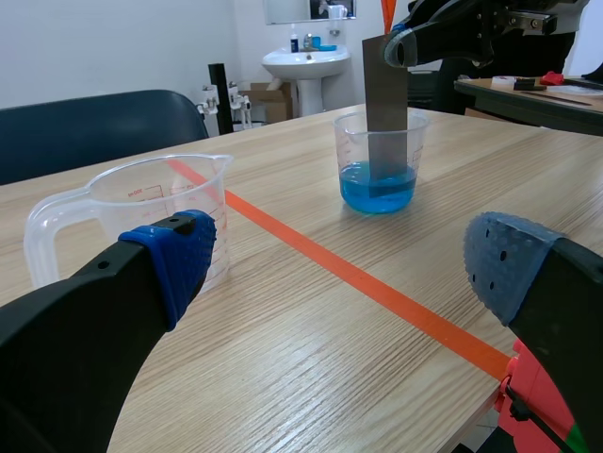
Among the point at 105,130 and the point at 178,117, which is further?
the point at 178,117

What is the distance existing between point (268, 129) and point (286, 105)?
2269mm

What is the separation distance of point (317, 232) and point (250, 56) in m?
2.588

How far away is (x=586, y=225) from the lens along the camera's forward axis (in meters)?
0.337

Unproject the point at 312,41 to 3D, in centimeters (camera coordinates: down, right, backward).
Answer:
(-142.1, 5.6, -272.6)

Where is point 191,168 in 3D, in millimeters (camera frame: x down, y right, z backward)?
(-50, -88, -287)

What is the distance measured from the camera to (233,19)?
2353 millimetres

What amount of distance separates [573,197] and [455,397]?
311mm

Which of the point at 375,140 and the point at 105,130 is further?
the point at 105,130

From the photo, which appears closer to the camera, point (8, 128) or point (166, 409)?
point (166, 409)

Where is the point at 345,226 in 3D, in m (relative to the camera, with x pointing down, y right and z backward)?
(-0.007, 0.039, -0.358)

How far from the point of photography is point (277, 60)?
2.588 meters

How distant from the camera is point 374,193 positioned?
35.8 centimetres

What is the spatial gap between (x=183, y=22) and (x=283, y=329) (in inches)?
95.21

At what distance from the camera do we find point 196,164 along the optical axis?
0.934 ft

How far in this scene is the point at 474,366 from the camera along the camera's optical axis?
0.206 metres

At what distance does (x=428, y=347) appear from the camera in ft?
0.722

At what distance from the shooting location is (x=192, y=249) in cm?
10.8

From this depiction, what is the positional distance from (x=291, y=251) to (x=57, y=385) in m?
0.261

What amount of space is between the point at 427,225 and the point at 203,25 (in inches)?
93.66

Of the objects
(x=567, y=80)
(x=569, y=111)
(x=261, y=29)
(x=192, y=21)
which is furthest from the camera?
(x=261, y=29)

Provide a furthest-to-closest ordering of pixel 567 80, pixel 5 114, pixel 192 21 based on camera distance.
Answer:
pixel 192 21
pixel 567 80
pixel 5 114

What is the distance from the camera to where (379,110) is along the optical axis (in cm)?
37.0
